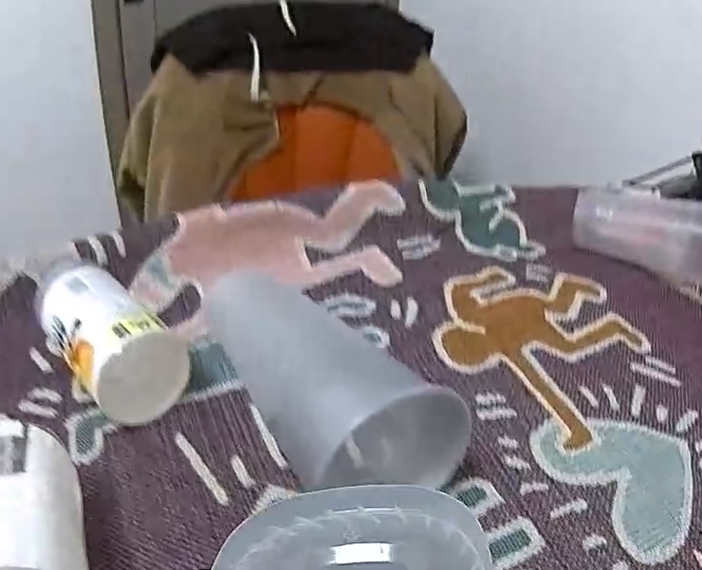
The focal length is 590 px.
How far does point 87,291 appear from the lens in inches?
13.56

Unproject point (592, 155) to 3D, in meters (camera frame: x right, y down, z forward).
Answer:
(0.487, -0.290, 1.123)

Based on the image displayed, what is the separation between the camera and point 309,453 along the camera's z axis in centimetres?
24.5

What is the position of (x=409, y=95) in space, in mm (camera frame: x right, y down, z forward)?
(100, -344, 1008)

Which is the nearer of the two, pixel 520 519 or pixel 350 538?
pixel 350 538

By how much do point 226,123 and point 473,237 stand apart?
61.4 cm

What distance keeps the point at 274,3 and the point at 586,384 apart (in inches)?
37.06

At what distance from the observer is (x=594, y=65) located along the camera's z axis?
1058 millimetres

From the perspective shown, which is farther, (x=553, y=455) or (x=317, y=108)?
(x=317, y=108)

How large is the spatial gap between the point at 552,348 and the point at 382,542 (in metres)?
0.327

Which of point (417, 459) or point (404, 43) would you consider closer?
point (417, 459)

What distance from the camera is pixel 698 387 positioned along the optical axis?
0.377 metres

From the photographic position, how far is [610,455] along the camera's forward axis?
0.319 m

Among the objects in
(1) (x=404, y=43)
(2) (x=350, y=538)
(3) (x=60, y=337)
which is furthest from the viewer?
(1) (x=404, y=43)

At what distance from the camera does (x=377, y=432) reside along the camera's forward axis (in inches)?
9.37

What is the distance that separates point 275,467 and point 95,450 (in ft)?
0.363

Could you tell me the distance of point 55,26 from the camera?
1325 millimetres

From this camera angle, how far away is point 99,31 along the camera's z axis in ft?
4.530

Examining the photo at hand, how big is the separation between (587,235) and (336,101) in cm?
63.9

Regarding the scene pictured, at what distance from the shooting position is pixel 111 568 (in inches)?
9.67

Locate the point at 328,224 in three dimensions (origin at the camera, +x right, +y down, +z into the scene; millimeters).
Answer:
(-19, -53, 509)

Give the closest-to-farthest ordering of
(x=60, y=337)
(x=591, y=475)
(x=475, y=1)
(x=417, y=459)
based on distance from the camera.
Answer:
(x=417, y=459), (x=591, y=475), (x=60, y=337), (x=475, y=1)

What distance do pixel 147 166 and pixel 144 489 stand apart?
807mm
